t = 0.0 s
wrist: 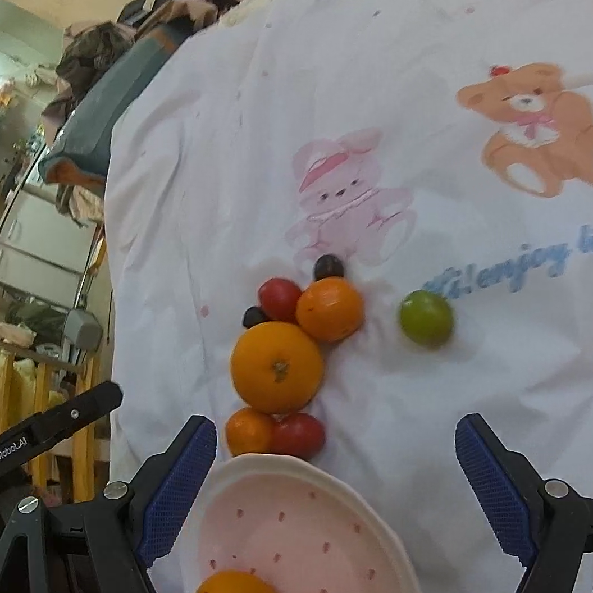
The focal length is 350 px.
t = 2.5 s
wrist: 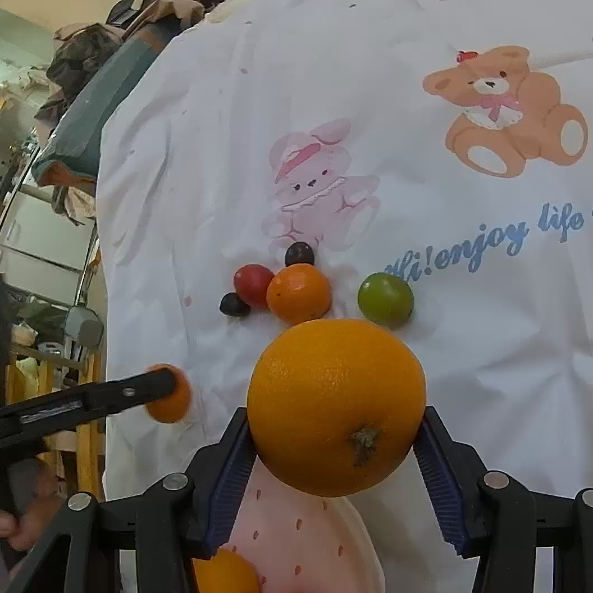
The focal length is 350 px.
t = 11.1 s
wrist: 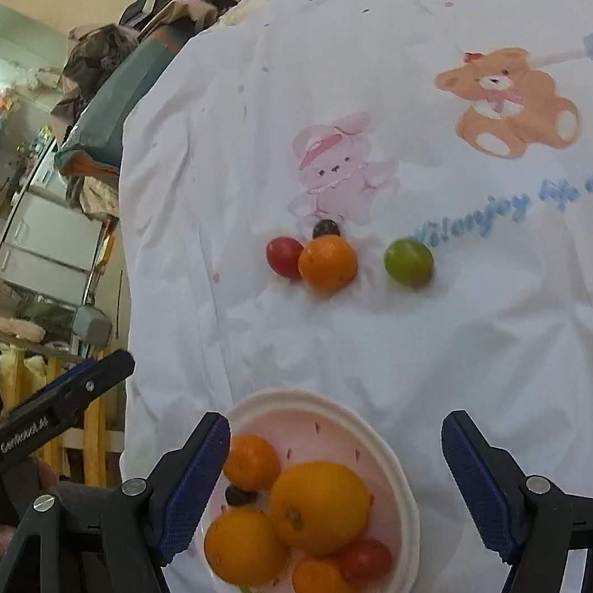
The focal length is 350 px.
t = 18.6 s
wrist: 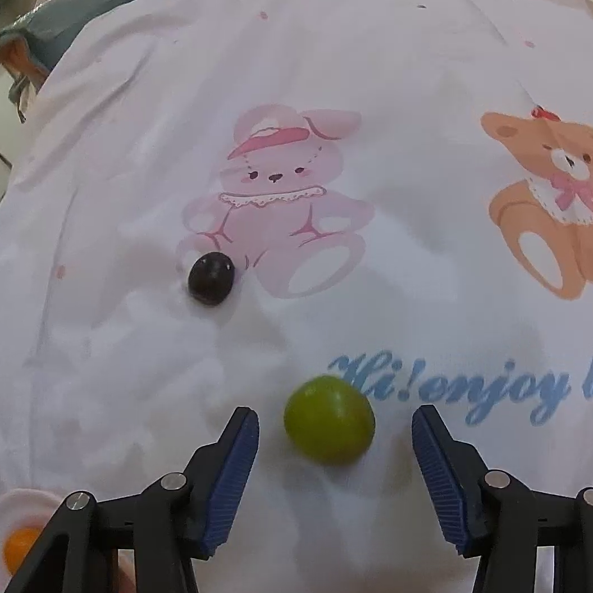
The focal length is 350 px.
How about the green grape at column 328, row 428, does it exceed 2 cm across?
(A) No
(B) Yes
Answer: (B)
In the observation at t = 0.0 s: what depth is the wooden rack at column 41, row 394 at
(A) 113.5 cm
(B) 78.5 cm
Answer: (A)
